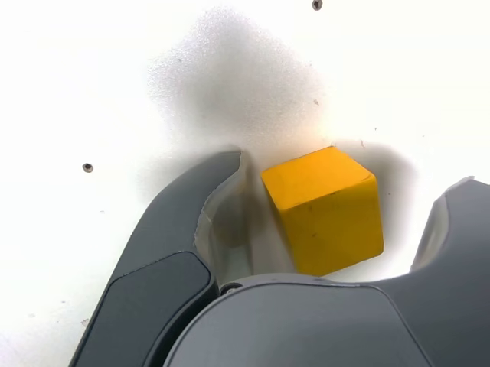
**Does the yellow cube have a width larger than 8cm? Reply YES or NO.**
NO

